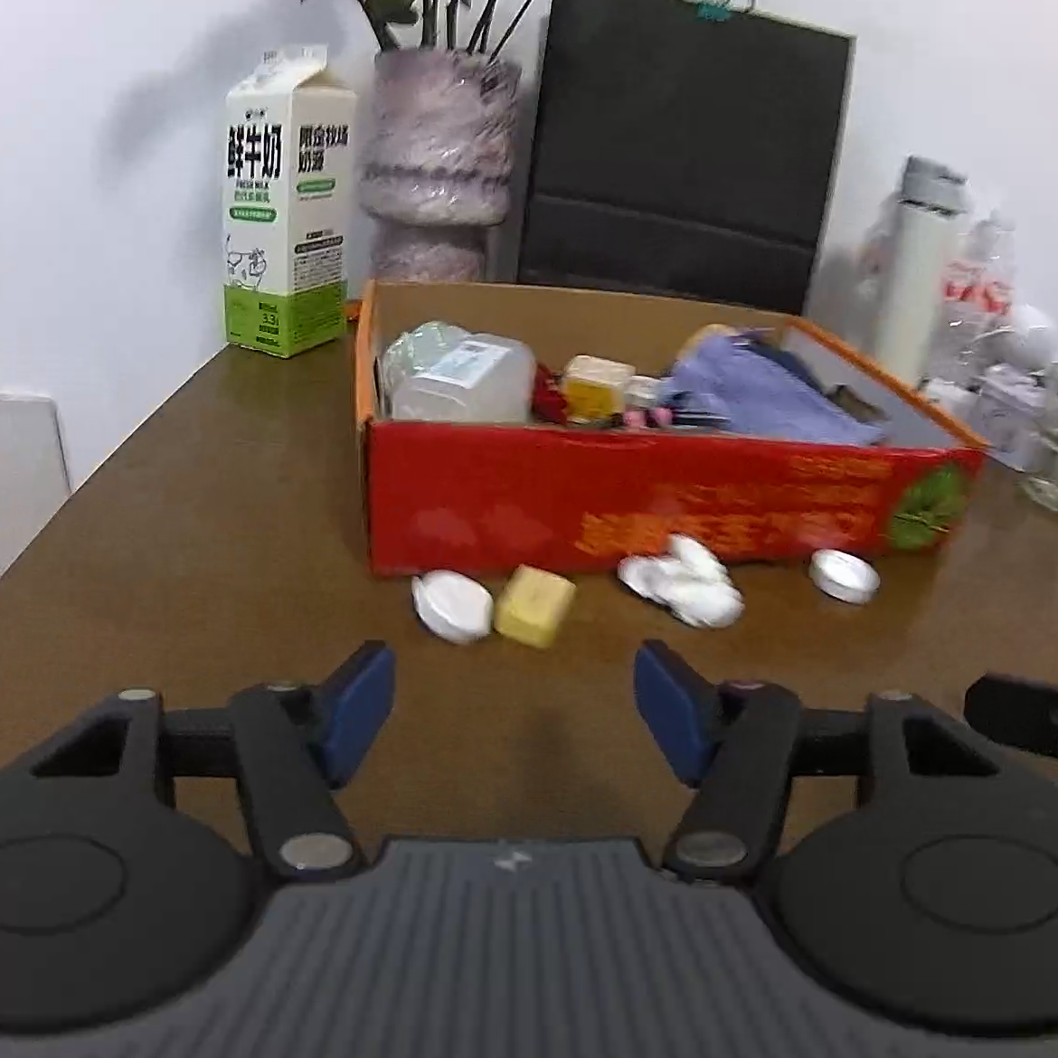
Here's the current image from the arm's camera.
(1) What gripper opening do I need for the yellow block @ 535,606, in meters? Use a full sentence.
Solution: Measured across, the yellow block @ 535,606 comes to 0.026 m.
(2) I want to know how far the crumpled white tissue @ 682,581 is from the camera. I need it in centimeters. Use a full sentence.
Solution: Relative to the camera, the crumpled white tissue @ 682,581 sits at a depth of 26.5 cm.
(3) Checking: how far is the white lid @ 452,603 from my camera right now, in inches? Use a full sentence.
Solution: The depth of the white lid @ 452,603 is 9.7 in.
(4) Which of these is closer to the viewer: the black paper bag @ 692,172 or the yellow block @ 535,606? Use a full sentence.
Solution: For the black paper bag @ 692,172 versus the yellow block @ 535,606, closer to the camera is the yellow block.
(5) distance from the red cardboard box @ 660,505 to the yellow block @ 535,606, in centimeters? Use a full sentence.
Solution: As the crow flies, the red cardboard box @ 660,505 to the yellow block @ 535,606 is 6.7 cm.
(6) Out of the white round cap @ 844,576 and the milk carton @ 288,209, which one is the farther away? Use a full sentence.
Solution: Between the white round cap @ 844,576 and the milk carton @ 288,209, the one lying at greater depth is the milk carton.
